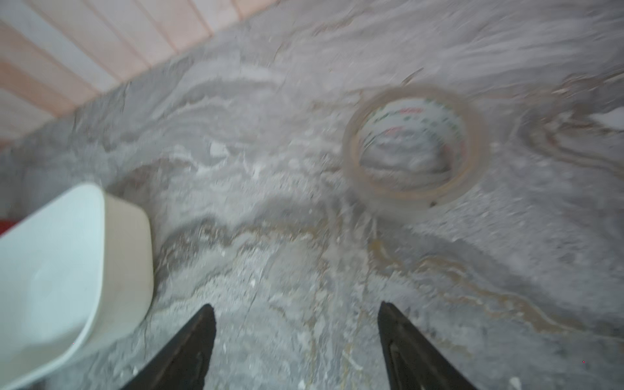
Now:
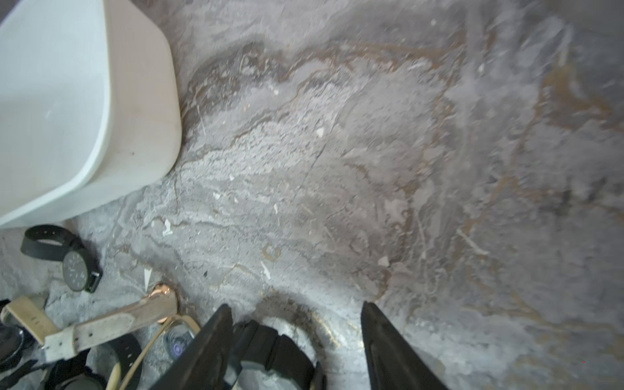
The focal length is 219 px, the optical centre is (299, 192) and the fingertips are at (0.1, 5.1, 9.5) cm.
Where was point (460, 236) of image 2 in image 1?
[344, 357]
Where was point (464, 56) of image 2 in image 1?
[329, 232]
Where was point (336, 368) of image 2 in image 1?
out of view
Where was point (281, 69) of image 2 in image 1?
[226, 238]
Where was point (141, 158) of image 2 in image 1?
[118, 322]
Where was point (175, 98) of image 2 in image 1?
[150, 261]
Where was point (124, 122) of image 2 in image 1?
[109, 301]
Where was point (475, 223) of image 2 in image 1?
[351, 346]
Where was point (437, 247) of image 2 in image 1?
[333, 368]
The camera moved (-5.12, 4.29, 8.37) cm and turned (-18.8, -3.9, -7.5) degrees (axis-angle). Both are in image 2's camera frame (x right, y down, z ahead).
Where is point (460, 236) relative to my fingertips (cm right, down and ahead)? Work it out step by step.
In image 1: (344, 357)
Lens distortion: small
With the camera's turn undone = (344, 357) rotated by (18.8, 3.9, 7.5) degrees = (337, 270)
Parallax in x = 337 - 460 = -123 px
Pixels from centre = 337 - 299 = 38 px
Depth = (focal length * move right - pixels from centre * move ahead) / parallax = (219 * (-5.12) - 38 * 8.37) / (-123) = (-1121.28 - 318.06) / (-123) = -1439.34 / (-123) = 11.7 cm
Right of the camera ~ 8.7 cm
Down from the camera ~ 2.2 cm
From the fingertips = (right, down, depth) - fingertips = (8.7, 2.2, 11.7) - (0.1, 5.1, 9.5) = (8.6, -2.9, 2.2) cm
Between the fingers? no
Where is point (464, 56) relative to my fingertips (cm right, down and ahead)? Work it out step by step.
In image 1: (329, 232)
Lens distortion: small
With the camera's turn undone = (329, 232) rotated by (18.8, 3.9, 7.5) degrees = (343, 164)
Parallax in x = 343 - 464 = -121 px
Pixels from centre = 343 - 299 = 44 px
Depth = (focal length * move right - pixels from centre * move ahead) / parallax = (219 * (-5.12) - 44 * 8.37) / (-121) = (-1121.28 - 368.28) / (-121) = -1489.56 / (-121) = 12.3 cm
Right of the camera ~ 9.4 cm
Down from the camera ~ -7.2 cm
From the fingertips = (right, down, depth) - fingertips = (9.4, -7.2, 12.3) - (0.1, 5.1, 9.5) = (9.3, -12.3, 2.8) cm
Between the fingers? no
